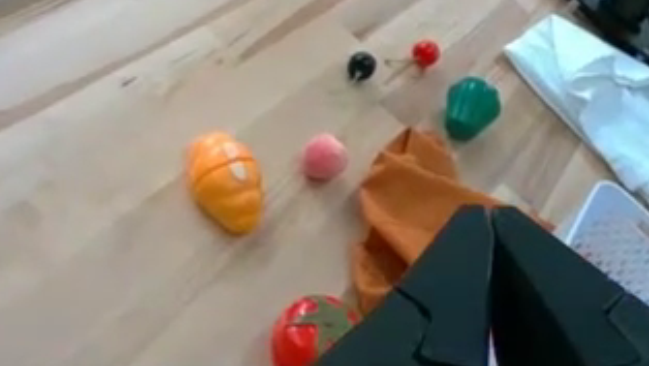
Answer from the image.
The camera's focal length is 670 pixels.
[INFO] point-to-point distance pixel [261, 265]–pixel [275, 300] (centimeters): 2.5
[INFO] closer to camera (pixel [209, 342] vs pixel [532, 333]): pixel [532, 333]
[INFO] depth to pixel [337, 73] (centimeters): 57.4
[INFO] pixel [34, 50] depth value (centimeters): 47.6
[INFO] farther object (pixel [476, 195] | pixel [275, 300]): pixel [476, 195]
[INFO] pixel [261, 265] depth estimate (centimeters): 45.5
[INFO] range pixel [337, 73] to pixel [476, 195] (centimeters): 15.7
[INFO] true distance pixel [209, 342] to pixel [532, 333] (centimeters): 36.2
